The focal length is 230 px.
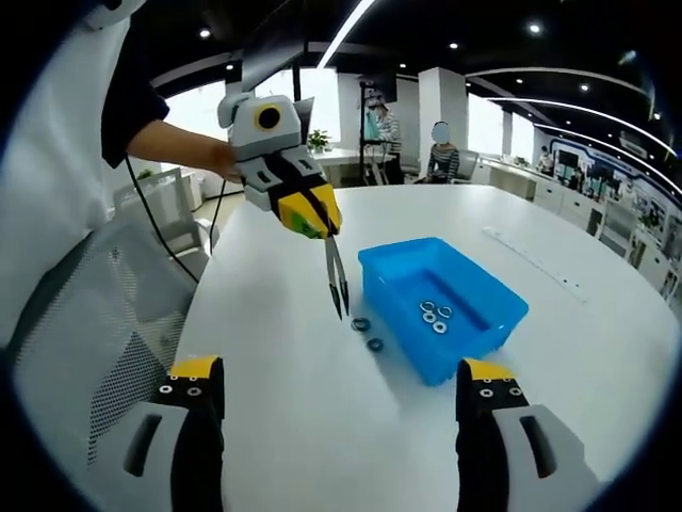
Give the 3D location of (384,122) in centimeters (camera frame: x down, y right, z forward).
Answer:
(-133.9, 40.2, 185.8)

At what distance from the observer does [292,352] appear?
20.2cm

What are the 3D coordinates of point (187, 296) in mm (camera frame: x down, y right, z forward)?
(53, -232, 275)

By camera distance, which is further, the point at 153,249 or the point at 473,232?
the point at 473,232

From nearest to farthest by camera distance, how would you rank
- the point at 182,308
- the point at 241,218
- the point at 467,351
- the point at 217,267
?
the point at 467,351 → the point at 182,308 → the point at 217,267 → the point at 241,218

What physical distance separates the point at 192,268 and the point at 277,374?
1.119m

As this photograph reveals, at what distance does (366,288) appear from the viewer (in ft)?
0.869

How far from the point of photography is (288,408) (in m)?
0.150

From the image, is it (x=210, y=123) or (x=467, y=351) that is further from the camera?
(x=210, y=123)

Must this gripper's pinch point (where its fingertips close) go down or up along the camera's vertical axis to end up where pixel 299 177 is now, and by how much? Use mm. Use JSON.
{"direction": "up", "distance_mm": 140}

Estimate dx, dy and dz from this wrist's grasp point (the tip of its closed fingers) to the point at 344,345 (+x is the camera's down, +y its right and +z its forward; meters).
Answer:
(0.021, -0.002, 0.084)

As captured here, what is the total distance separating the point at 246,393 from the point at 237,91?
4.809 meters

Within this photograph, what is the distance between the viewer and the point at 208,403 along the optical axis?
0.061m

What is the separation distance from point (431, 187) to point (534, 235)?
0.476m

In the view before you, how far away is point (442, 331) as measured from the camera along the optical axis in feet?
0.685

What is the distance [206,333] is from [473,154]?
3.103m

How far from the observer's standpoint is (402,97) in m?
3.639

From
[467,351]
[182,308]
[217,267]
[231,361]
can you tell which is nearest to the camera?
[467,351]

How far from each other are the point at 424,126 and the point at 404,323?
4579mm

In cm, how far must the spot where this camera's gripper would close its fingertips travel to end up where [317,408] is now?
6.6

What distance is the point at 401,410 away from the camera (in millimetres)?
145

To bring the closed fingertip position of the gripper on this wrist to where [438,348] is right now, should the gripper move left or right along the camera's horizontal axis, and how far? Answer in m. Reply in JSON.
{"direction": "right", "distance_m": 0.065}

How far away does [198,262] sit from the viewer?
103.3cm

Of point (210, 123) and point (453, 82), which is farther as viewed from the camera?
point (210, 123)

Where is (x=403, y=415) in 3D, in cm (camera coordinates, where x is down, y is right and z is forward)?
(12.1, 4.7, 14.1)

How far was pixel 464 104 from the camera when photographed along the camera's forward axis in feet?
10.084

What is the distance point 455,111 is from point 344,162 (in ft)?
9.693
